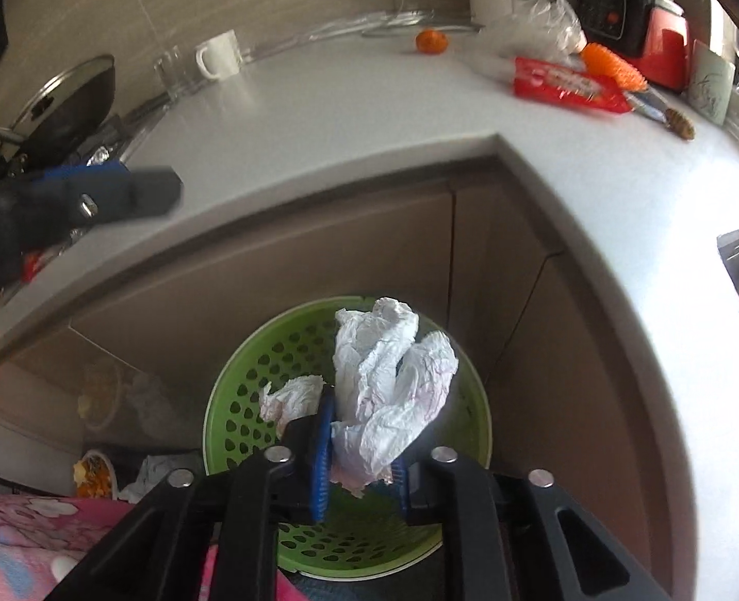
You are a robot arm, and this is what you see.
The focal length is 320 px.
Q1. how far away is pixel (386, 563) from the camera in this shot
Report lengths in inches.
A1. 7.3in

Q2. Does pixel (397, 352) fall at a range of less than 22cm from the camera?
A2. Yes

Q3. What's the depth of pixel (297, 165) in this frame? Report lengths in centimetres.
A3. 19.7cm

